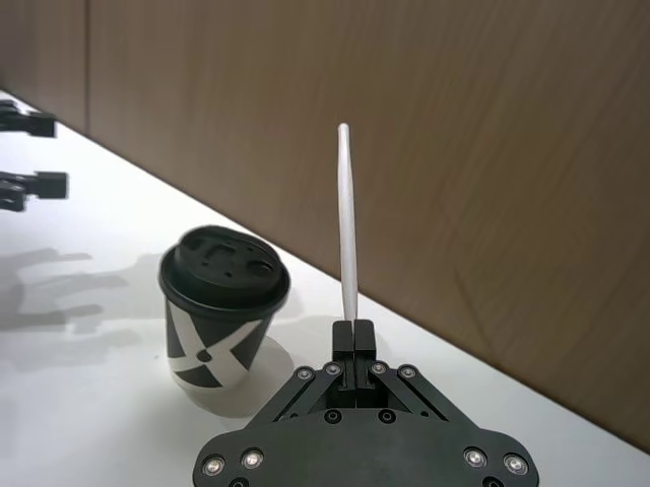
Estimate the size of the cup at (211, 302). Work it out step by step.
Actual size ~ 11.2 cm
Edge pixels: (173, 373), (247, 236)
Apparent size = sqrt((247 - 173)**2 + (373 - 236)**2) = 156 px
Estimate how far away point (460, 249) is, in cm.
40.6
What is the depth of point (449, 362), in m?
0.40
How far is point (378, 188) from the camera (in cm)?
42.3
